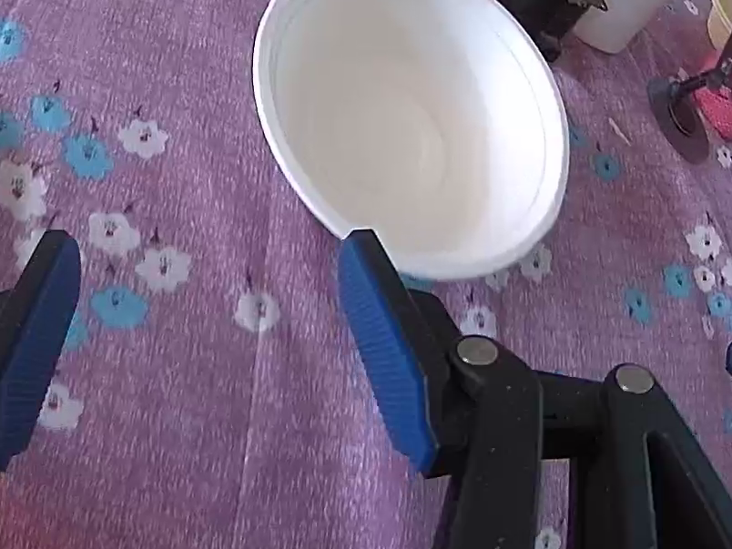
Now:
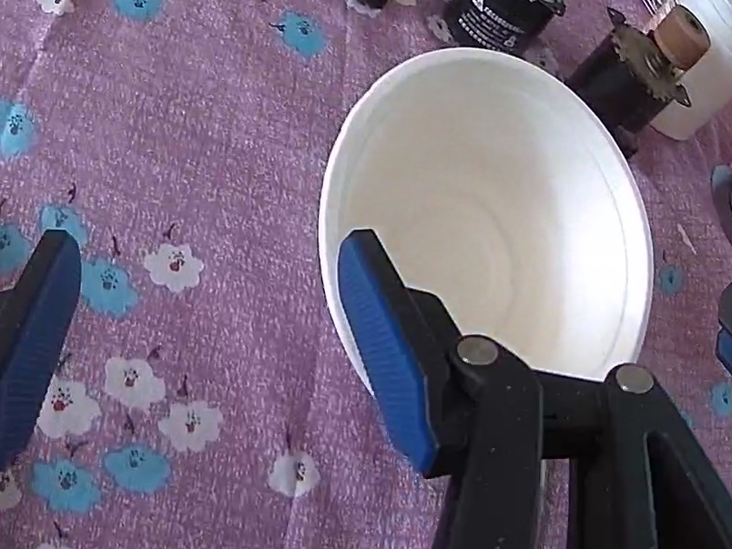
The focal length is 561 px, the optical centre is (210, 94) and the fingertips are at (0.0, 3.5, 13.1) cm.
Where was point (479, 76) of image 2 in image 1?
out of view
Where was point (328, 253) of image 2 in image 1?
[271, 129]
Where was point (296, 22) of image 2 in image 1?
out of view
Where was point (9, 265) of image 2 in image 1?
[6, 143]
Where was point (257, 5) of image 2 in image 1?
out of view
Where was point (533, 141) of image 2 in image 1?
[447, 31]
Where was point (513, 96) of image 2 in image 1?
out of view
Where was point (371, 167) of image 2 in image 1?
[298, 40]
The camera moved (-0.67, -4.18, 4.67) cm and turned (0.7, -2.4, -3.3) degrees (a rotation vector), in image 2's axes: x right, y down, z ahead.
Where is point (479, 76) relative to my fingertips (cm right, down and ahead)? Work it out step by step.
Same point in image 1: out of view, so can't triangulate
Depth by eye ≈ 20.0 cm
Right of the camera ≈ 10.4 cm
Down from the camera ≈ -0.7 cm
Offset = (right, down, depth) - fingertips = (10.4, -0.7, 20.0) - (0.0, 3.5, 13.1) = (10.4, -4.2, 6.9) cm
Would closing now pinch that exact spot? no
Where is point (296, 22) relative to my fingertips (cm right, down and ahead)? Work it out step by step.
Same point in image 1: out of view, so can't triangulate
Depth by eye ≈ 28.5 cm
Right of the camera = (x - centre x) × depth / focal length = (296 - 210) × 28.5 / 561 = 4.4 cm
Down from the camera = (y - centre y) × depth / focal length = (22 - 94) × 28.5 / 561 = -3.7 cm
Offset = (right, down, depth) - fingertips = (4.4, -3.7, 28.5) - (0.0, 3.5, 13.1) = (4.4, -7.2, 15.4) cm
Would closing now pinch that exact spot? no
